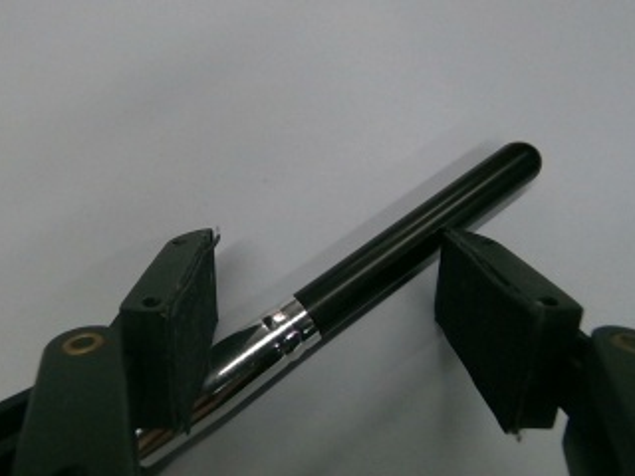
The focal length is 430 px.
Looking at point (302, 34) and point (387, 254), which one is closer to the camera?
point (387, 254)

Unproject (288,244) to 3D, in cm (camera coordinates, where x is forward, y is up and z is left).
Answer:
(11.2, -0.2, 0.8)

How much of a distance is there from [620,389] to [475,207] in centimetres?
5.2

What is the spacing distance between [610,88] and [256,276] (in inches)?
4.66

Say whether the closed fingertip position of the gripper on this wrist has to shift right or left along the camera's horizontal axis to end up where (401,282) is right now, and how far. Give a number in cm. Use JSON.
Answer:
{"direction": "right", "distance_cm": 2.0}

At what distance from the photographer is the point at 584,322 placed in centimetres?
11.0

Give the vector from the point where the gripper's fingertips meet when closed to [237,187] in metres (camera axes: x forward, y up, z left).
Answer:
(0.003, 0.021, 0.022)

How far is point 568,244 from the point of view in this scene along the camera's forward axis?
0.117 metres

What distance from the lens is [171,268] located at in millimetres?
75

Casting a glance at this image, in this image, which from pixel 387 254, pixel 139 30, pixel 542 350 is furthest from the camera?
pixel 139 30

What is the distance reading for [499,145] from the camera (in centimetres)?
12.6

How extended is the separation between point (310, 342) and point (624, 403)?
60mm

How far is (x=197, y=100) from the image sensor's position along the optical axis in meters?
0.125

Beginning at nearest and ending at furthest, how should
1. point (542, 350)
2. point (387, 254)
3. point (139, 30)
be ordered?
1. point (542, 350)
2. point (387, 254)
3. point (139, 30)

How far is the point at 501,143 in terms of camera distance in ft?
0.413

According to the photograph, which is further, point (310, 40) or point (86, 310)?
point (310, 40)

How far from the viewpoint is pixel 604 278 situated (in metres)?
0.115

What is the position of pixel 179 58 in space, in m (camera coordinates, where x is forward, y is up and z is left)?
(0.130, 0.056, 0.043)

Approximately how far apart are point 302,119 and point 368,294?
0.055 metres

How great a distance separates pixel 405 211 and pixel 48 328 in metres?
0.096

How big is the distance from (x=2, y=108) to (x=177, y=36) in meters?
0.057

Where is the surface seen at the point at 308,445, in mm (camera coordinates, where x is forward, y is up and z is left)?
(97, -47, 2)

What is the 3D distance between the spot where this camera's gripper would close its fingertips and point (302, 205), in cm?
1.7

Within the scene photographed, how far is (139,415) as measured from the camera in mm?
66

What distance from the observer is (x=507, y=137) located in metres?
0.127

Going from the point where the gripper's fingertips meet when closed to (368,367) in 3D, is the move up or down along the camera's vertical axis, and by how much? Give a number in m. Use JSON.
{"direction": "down", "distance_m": 0.023}
